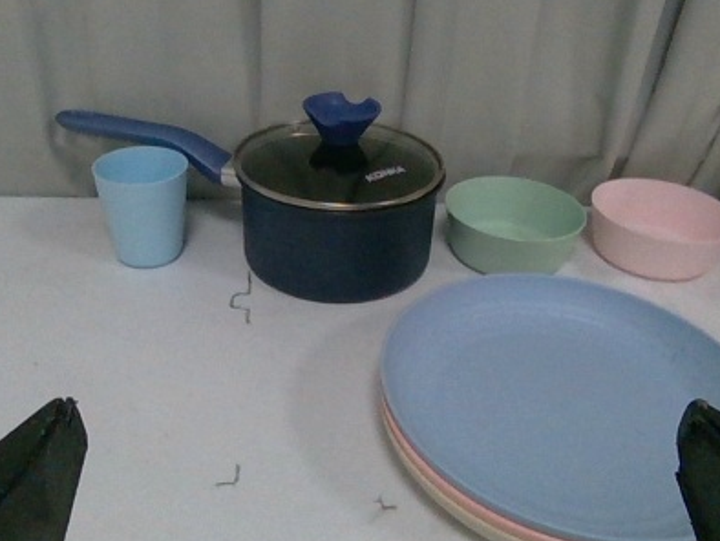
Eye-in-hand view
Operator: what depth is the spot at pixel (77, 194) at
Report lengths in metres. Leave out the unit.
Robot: 0.686
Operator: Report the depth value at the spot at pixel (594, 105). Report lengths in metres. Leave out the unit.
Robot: 0.677
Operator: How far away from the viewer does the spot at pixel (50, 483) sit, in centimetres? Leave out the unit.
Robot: 8.7
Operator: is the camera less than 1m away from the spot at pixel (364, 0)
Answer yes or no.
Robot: yes
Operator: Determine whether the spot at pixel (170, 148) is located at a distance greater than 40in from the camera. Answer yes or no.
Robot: no
